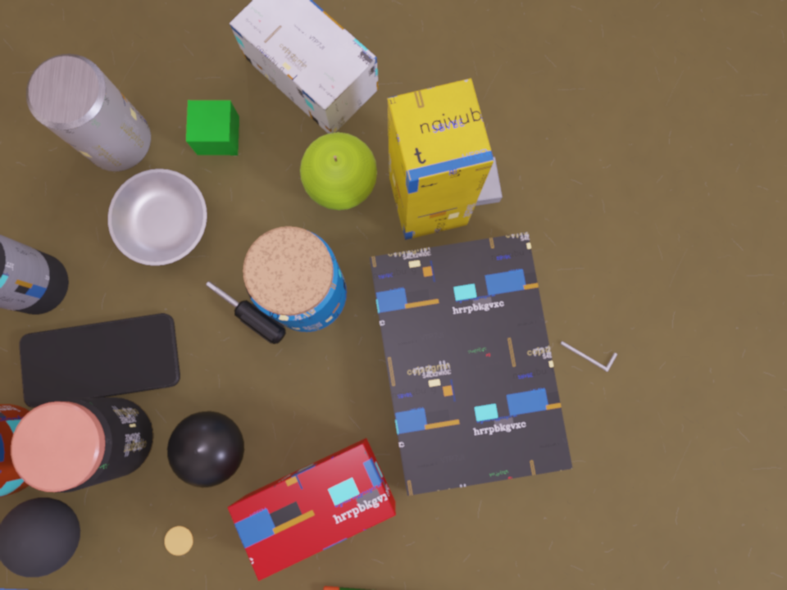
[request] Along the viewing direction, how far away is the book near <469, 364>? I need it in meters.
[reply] roughly 0.661 m
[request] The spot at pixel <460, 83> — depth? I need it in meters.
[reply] roughly 0.523 m
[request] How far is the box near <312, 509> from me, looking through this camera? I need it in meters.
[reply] roughly 0.599 m
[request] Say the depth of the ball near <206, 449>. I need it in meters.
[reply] roughly 0.617 m
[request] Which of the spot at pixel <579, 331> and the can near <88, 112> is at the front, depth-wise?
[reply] the can near <88, 112>
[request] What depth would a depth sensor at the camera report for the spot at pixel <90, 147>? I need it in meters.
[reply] roughly 0.646 m
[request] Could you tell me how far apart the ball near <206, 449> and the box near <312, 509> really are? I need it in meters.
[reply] roughly 0.104 m
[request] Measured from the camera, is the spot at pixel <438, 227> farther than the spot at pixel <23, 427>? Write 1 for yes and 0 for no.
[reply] 1
